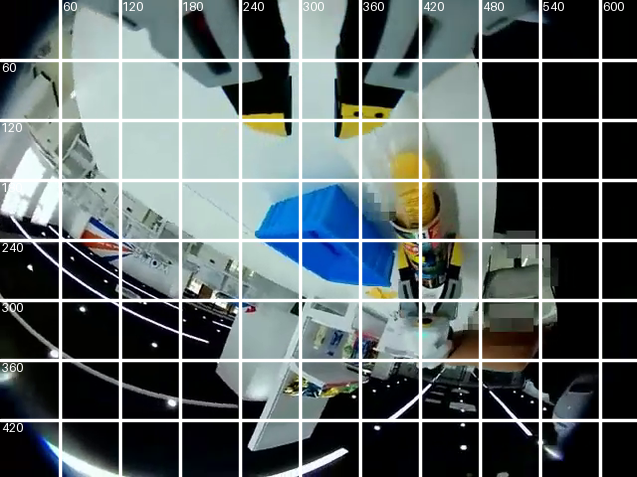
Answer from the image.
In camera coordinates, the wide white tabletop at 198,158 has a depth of 332 mm.
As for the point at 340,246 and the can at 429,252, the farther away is the point at 340,246.
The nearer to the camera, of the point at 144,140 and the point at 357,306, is the point at 144,140.
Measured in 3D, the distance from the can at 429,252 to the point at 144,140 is 562 mm.
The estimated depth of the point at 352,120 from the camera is 86 mm.
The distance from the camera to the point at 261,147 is 265 mm.
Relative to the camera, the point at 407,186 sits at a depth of 179 mm.
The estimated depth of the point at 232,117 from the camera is 224 mm.
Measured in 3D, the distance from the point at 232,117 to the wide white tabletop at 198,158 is 152 mm.
